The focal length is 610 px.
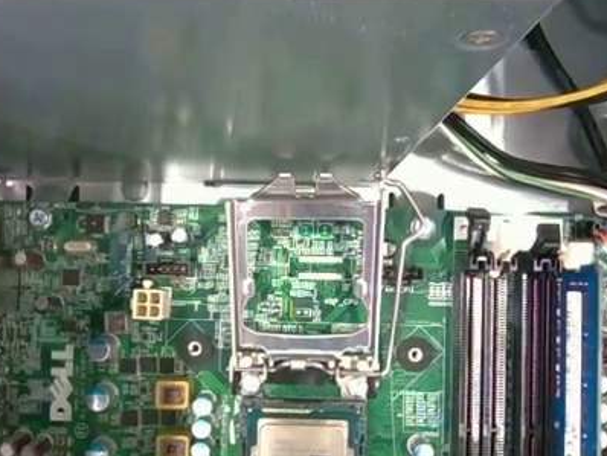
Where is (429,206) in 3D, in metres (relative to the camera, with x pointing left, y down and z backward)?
(-0.045, -0.007, -0.219)

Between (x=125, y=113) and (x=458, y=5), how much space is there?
7.5 cm

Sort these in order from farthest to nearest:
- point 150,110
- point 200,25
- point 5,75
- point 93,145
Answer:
point 93,145
point 150,110
point 5,75
point 200,25

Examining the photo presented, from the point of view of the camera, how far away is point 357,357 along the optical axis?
0.201 meters

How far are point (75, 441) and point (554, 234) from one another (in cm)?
17.2

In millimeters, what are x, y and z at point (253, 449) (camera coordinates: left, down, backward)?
(17, 73, -196)

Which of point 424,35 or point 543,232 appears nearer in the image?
point 424,35

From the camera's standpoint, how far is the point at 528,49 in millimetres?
224

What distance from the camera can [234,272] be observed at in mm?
189

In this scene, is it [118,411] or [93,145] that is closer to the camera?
[93,145]

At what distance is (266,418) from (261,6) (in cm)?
15.3

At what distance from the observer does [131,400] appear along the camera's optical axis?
0.664 feet

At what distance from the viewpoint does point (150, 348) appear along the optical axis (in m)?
0.204

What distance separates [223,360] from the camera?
0.670 ft

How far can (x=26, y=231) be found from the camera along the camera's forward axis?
0.676ft

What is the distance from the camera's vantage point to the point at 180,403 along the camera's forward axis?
0.197 metres

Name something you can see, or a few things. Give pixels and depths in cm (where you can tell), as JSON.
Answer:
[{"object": "green motherboard", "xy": [75, 340], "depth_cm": 20.4}, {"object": "wire lever", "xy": [395, 308]}, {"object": "cpu", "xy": [295, 444], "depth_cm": 19.7}]

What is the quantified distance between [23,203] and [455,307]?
0.154 metres
